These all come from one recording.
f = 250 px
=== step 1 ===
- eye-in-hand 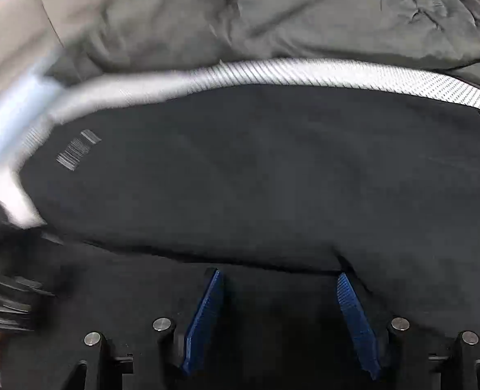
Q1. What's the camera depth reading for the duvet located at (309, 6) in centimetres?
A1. Around 36.4cm.

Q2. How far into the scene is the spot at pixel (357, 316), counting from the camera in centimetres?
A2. I'd estimate 8.2cm.

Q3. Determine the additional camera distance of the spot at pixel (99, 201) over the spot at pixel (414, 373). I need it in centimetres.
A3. By about 14.4cm.

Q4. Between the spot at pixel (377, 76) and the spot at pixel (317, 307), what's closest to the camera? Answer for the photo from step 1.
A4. I'd say the spot at pixel (317, 307).

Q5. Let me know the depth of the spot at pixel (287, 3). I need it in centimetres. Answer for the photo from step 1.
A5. Close to 36.6cm.

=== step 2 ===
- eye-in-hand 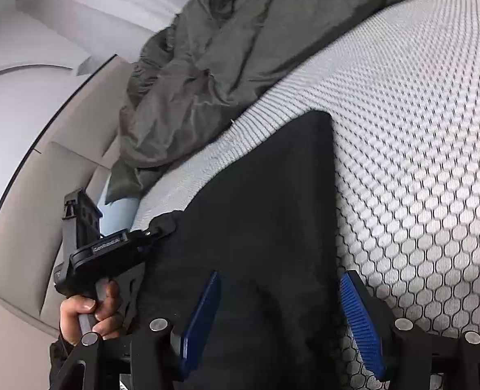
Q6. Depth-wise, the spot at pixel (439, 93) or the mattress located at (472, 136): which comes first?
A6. Going with the mattress located at (472, 136).

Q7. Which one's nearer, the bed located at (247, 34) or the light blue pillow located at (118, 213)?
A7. Closer: the bed

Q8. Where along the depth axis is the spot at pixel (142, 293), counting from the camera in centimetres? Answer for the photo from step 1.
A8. That's 12.7cm.

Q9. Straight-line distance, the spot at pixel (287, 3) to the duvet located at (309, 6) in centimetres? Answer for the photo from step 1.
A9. About 4.3cm.

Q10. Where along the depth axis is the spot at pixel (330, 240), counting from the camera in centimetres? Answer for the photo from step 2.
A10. About 15.1cm from the camera.

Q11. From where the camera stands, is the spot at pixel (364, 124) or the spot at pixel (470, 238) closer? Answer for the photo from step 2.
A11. That's the spot at pixel (470, 238).

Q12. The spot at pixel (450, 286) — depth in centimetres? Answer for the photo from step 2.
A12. The spot at pixel (450, 286) sits about 8.2cm away.

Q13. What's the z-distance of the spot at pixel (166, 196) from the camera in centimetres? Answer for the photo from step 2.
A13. 62.0cm or so.

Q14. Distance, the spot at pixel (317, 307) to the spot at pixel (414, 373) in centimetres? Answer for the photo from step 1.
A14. It comes to 6.8cm.

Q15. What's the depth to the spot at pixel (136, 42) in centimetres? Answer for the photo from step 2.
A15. I'd say 156.5cm.

